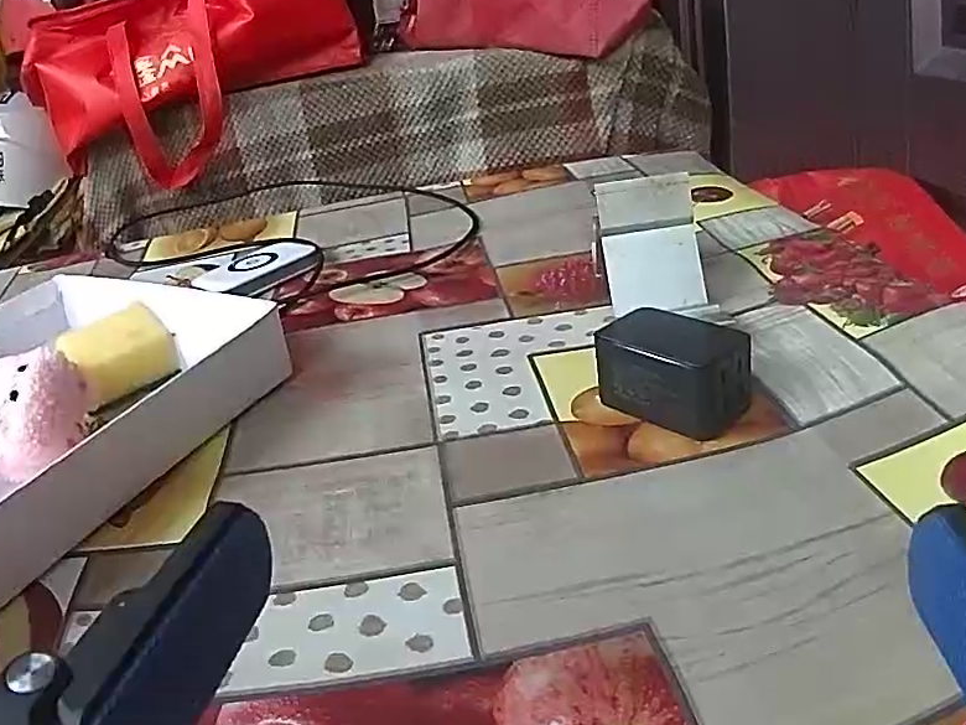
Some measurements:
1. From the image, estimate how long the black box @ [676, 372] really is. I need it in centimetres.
Best guess, 7.2cm.
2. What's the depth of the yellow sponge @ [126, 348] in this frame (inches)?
It's roughly 12.5in from the lens.
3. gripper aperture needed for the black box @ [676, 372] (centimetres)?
My estimate is 5.0cm.
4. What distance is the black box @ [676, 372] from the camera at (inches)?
It's roughly 12.4in from the lens.
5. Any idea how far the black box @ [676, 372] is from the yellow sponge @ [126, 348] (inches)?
I get 10.1in.
